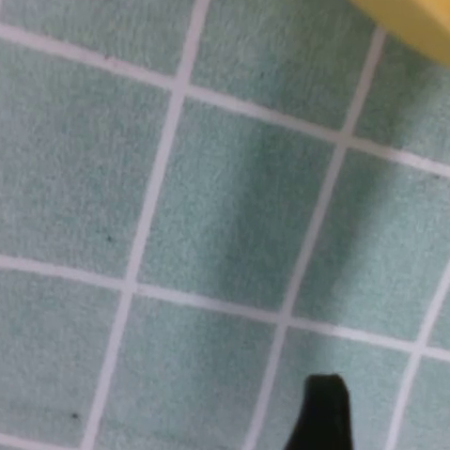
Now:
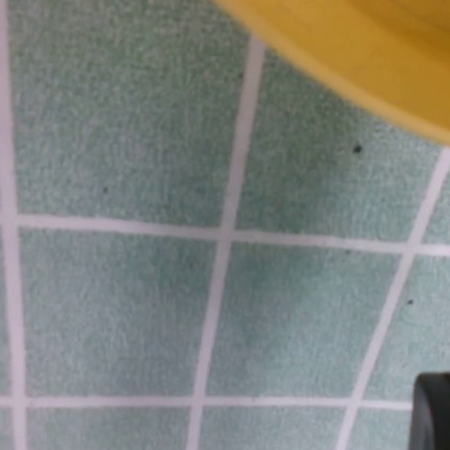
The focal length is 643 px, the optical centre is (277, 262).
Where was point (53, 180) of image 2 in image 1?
[226, 60]
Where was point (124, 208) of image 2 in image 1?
[272, 98]
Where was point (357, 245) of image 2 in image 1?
[445, 171]
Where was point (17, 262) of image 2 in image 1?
[174, 134]
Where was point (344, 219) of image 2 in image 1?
[439, 143]
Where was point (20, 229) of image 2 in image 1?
[186, 101]
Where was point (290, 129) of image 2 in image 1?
[412, 50]
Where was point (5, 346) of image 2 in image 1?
[135, 222]
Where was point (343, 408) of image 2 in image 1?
[408, 354]
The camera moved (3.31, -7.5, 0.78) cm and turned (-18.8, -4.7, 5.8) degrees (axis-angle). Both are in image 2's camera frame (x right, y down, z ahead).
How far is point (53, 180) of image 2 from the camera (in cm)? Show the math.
Same point in image 1: (226, 60)
Lens distortion: small
Without the rotation = (226, 60) rotated by (18.8, 4.7, -5.8) degrees = (239, -202)
Parallax in y = -202 - 180 = -382 px
Pixels from centre = -202 - 262 = -464 px
Depth = (focal length × move down - pixels from centre × move ahead) / parallax = (643 × (-7.5) - (-464) × 0.78) / (-382) = (-4822.5 - (-361.92)) / (-382) = -4460.58 / (-382) = 11.7 cm
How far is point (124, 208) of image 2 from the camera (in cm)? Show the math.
Same point in image 1: (272, 98)
Lens distortion: small
Without the rotation = (272, 98) rotated by (18.8, 4.7, -5.8) degrees = (297, -159)
Parallax in y = -159 - 208 = -367 px
Pixels from centre = -159 - 262 = -421 px
Depth = (focal length × move down - pixels from centre × move ahead) / parallax = (643 × (-7.5) - (-421) × 0.78) / (-367) = (-4822.5 - (-328.38)) / (-367) = -4494.12 / (-367) = 12.2 cm
